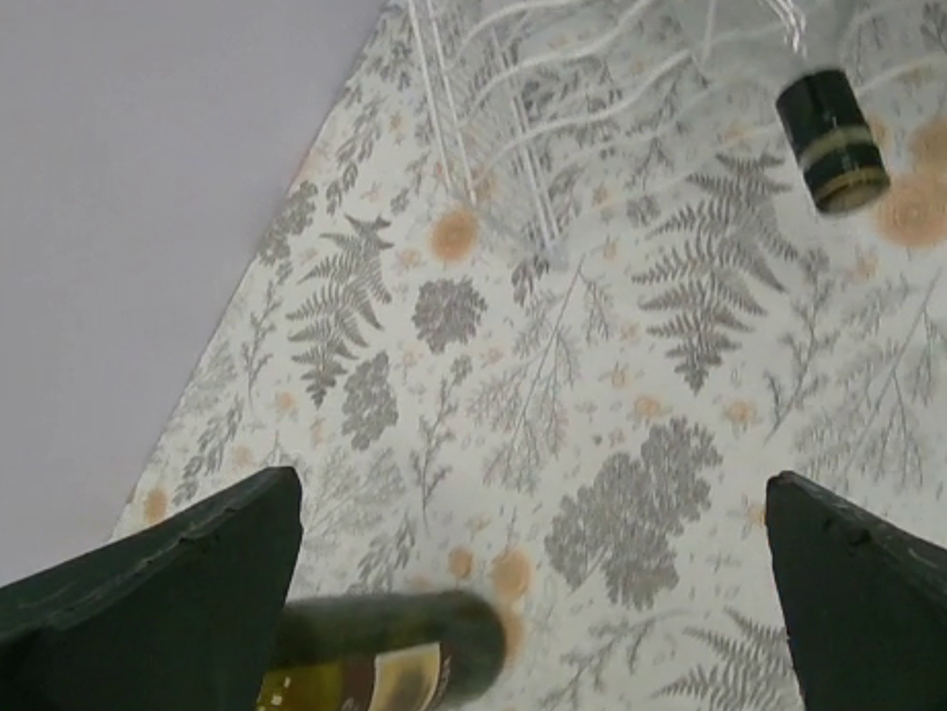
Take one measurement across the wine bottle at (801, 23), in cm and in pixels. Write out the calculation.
True span ≈ 6.7 cm
Edges: (697, 62), (858, 2)
Apparent span = √((858 − 697)² + (62 − 2)²) = 172 px
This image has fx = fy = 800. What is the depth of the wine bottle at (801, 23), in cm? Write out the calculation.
Distance from the camera = focal length × true span / apparent span = 800 × 6.7 / 172 = 31.2 cm
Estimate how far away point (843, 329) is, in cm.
46.6
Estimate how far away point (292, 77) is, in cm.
64.4
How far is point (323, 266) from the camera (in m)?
0.653
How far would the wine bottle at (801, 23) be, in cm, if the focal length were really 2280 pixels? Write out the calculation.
Distance from the camera = focal length × true span / apparent span = 2280 × 6.7 / 172 = 88.8 cm
